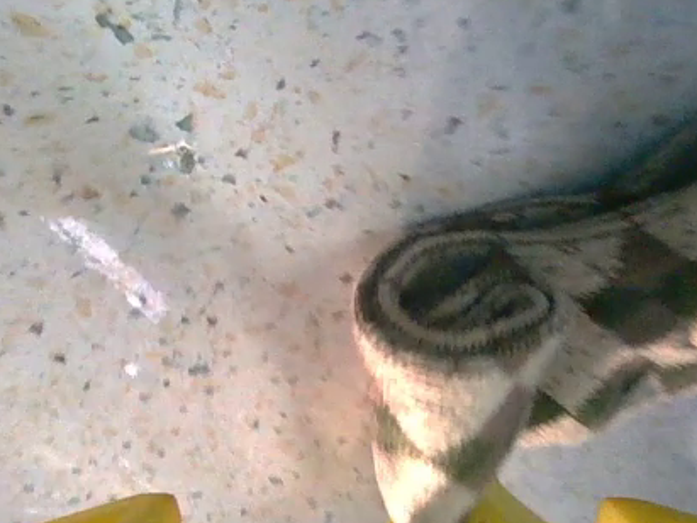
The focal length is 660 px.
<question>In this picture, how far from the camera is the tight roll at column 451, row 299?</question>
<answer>117 mm, roughly.</answer>
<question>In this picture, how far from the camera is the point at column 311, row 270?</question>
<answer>125 mm, roughly.</answer>
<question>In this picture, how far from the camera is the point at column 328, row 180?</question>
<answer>114 mm, roughly.</answer>
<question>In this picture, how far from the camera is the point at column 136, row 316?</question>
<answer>120 mm, roughly.</answer>
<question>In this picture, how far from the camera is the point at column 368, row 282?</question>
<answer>121 mm, roughly.</answer>
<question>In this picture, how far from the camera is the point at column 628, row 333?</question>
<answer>138 mm, roughly.</answer>
